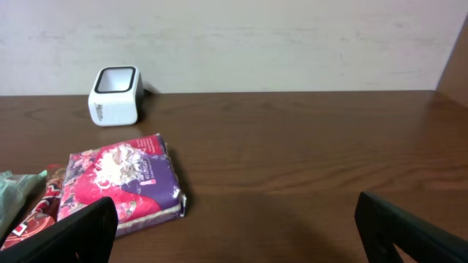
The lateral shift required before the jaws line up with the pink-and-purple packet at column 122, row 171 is 4.9 inches to the left.
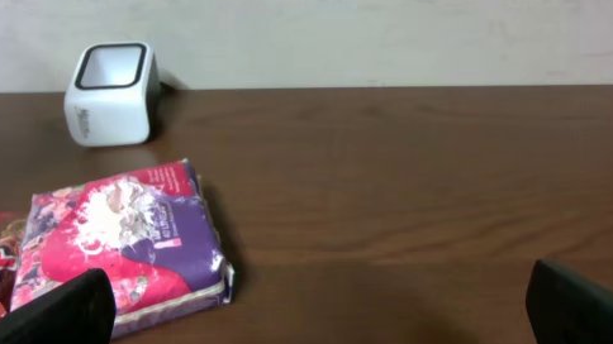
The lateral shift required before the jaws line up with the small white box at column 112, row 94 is 8.7 inches to the left.
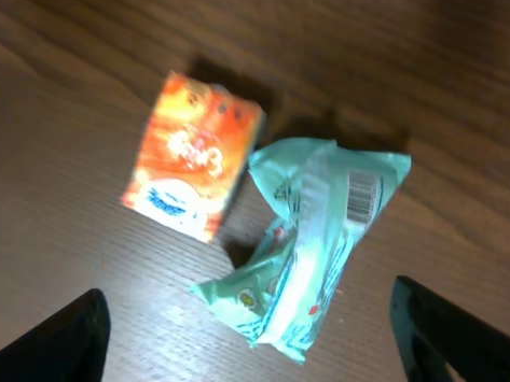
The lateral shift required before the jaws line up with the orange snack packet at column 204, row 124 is 0.7 inches to the left.
